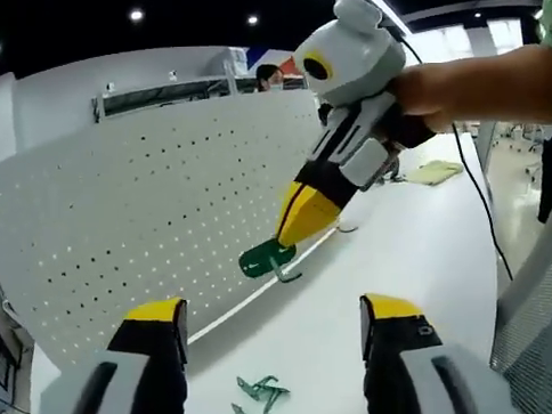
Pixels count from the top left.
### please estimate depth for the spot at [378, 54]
Approximately 5.2 in

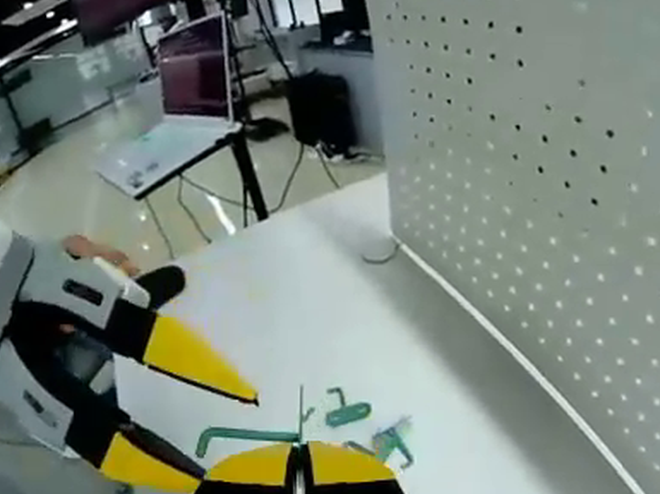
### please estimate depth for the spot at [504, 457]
Approximately 10.3 in

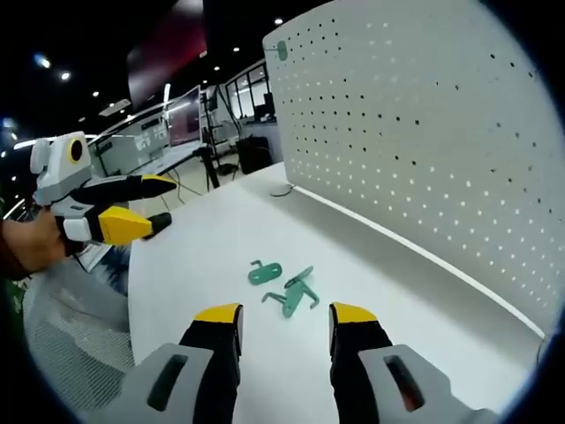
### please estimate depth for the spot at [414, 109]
Approximately 5.7 in

